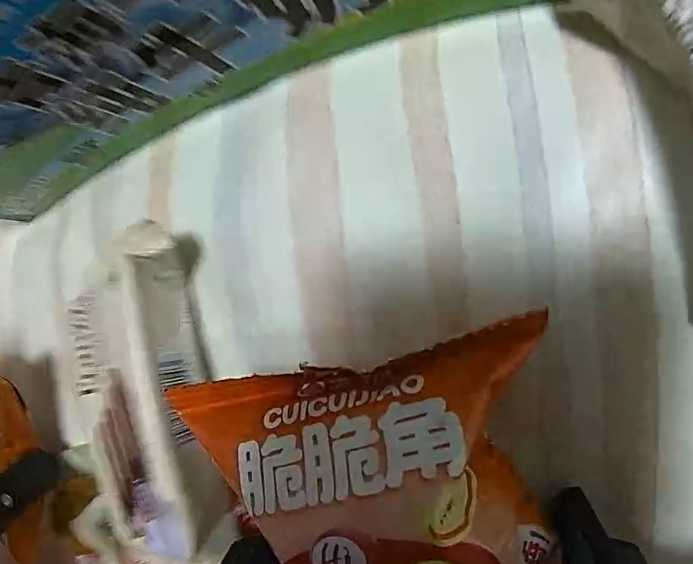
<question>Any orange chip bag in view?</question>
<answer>yes</answer>
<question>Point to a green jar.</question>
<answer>can't see any green jar</answer>
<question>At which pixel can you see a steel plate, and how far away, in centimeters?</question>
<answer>not in this picture</answer>
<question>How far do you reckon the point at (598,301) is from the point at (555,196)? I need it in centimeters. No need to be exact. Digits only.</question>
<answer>2</answer>
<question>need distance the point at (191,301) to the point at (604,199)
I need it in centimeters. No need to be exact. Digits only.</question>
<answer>11</answer>
